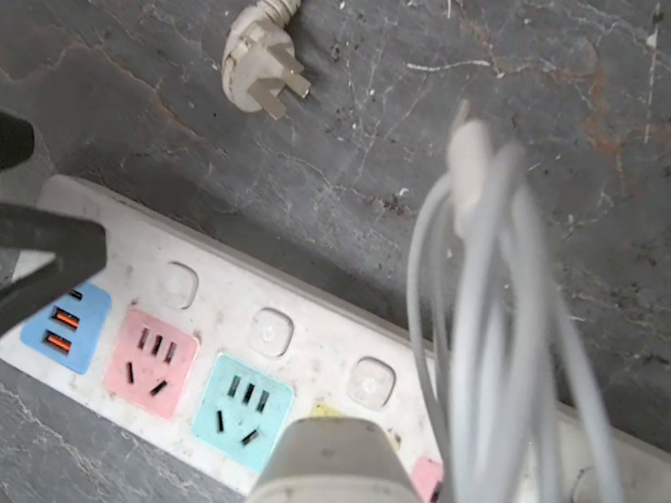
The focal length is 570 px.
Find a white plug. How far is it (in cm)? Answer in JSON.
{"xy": [260, 53], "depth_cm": 22.0}
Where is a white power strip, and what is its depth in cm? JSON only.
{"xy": [265, 333], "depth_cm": 21.6}
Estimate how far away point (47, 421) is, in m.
0.272
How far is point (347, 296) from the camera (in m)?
0.240
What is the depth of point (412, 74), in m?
0.234
